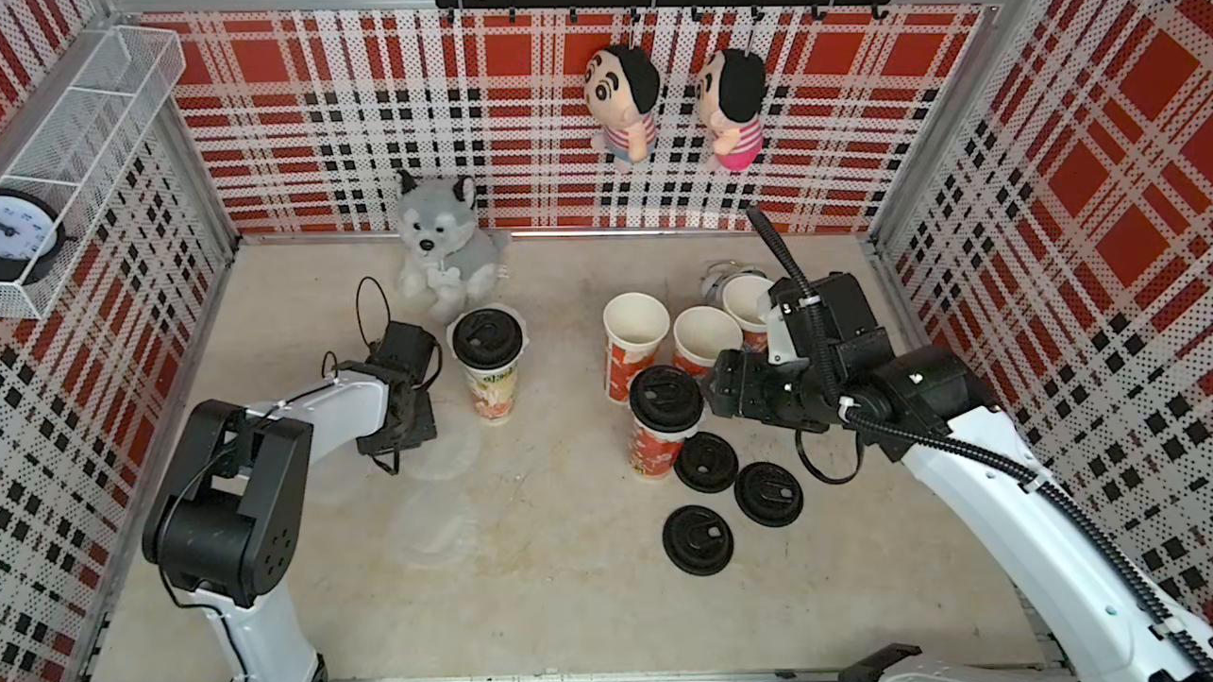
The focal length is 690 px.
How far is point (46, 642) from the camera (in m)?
0.804
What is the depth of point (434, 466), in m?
0.949
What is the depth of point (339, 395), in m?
0.640
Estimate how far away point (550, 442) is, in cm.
97.8
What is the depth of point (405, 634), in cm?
82.1
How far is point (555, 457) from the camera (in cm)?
97.2
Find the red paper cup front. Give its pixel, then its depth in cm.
(652, 452), 86.8 cm
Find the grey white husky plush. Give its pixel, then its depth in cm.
(449, 257), 104.4 cm
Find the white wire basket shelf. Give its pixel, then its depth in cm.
(19, 249), 65.4 cm
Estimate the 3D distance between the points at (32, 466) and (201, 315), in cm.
43.2
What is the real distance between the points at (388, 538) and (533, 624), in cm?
21.2
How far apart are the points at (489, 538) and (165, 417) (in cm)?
55.6
